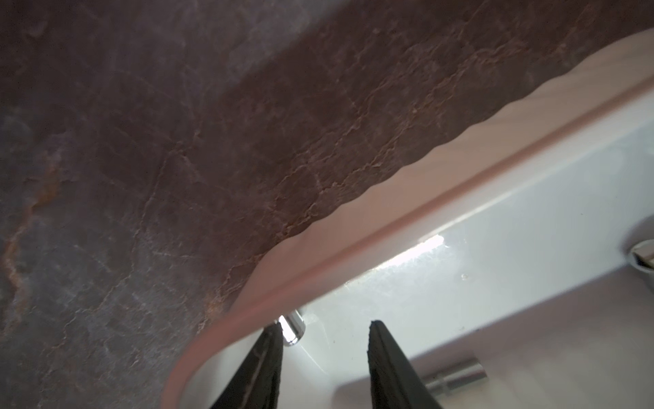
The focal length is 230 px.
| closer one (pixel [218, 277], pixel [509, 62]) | pixel [509, 62] |
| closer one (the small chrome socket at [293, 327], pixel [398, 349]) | pixel [398, 349] |
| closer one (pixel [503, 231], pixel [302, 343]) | pixel [503, 231] |
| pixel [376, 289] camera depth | 0.13 meters |
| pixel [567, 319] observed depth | 0.13 meters |
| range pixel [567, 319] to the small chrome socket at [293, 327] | 0.16 meters |
